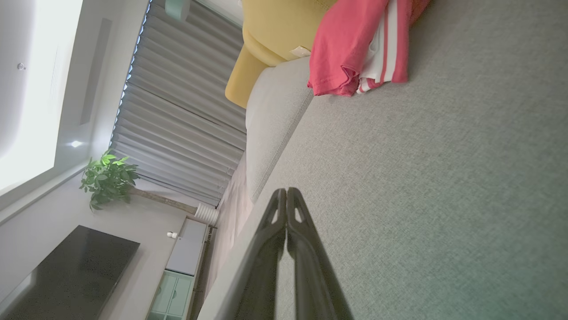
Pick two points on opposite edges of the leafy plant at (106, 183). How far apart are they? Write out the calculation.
True size ≈ 75.1 cm
Edge pixels: (97, 209), (116, 160)
Apparent size = √((116 − 97)² + (209 − 160)²) = 53 px
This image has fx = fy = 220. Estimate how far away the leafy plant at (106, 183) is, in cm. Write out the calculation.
Depth = focal length × true size ÷ apparent size = 220 × 75.1 ÷ 53 = 311.7 cm
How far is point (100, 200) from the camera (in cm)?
302.9
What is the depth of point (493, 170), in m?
0.12
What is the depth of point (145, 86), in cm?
338.7
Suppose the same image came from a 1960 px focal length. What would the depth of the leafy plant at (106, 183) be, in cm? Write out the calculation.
Depth = focal length × true size ÷ apparent size = 1960 × 75.1 ÷ 53 = 2777.3 cm
